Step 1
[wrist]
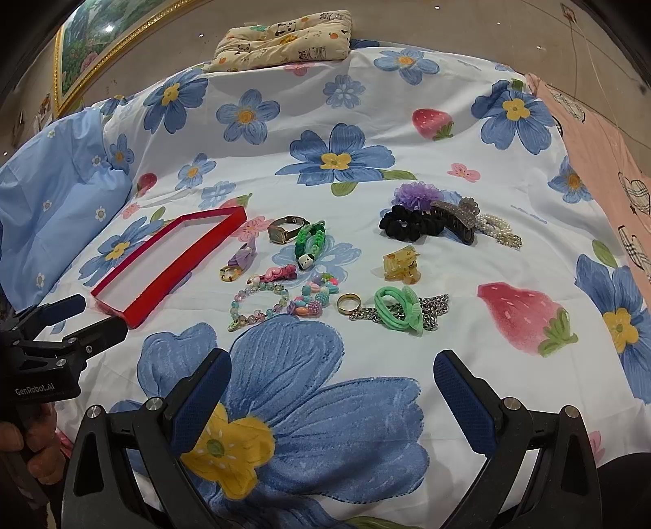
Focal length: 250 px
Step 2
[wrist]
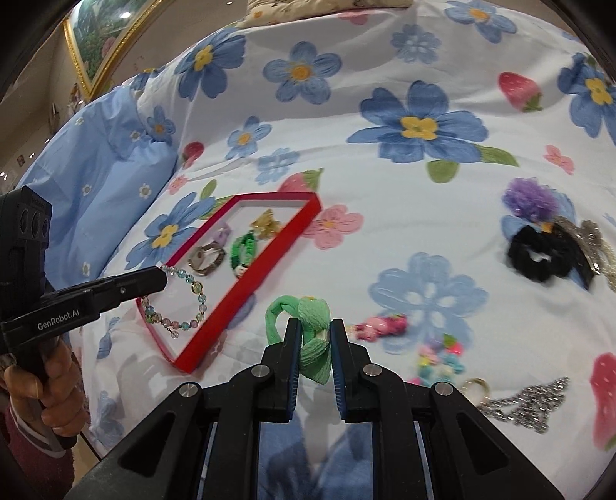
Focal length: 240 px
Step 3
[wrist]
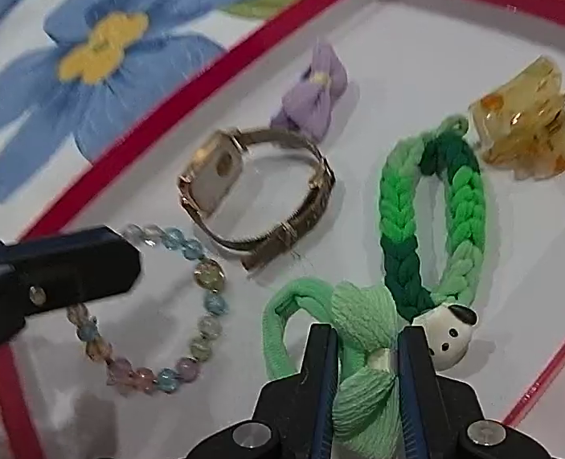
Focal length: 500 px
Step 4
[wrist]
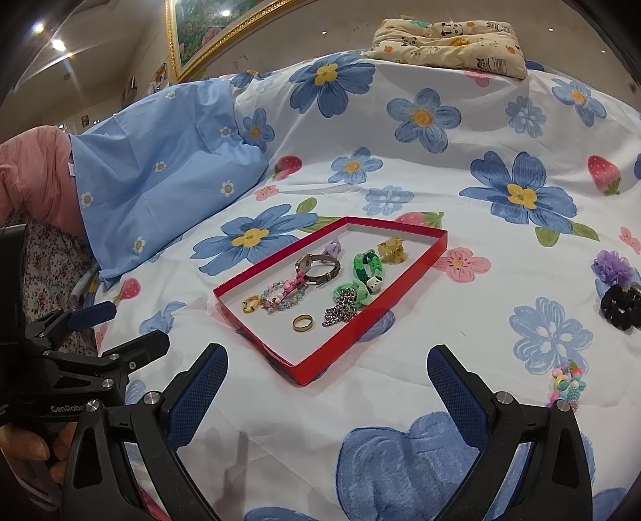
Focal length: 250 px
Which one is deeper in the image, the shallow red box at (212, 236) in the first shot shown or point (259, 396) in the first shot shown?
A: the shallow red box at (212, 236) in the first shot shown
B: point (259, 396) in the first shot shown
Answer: A: the shallow red box at (212, 236) in the first shot shown
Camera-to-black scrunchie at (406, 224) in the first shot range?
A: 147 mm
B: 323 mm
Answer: B: 323 mm
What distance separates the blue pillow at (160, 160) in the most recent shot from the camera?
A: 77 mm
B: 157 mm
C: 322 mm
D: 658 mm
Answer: D: 658 mm
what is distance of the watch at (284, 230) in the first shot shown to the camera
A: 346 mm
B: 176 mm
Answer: A: 346 mm
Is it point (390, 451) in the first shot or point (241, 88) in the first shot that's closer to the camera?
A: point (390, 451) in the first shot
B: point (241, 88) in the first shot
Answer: A: point (390, 451) in the first shot
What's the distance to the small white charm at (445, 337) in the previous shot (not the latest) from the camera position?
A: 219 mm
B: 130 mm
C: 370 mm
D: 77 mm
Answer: B: 130 mm
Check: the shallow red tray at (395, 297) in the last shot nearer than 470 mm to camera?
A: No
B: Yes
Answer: B: Yes
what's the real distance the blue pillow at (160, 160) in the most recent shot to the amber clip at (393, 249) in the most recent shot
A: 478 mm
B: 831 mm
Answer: B: 831 mm
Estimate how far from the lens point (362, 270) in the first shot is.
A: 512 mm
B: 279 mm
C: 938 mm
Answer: B: 279 mm
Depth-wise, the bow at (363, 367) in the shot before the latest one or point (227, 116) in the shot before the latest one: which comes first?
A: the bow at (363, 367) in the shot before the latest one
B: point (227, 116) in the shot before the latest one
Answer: A: the bow at (363, 367) in the shot before the latest one
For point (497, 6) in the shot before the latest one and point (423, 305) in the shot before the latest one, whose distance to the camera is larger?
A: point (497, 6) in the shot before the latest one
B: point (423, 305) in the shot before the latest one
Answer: A: point (497, 6) in the shot before the latest one
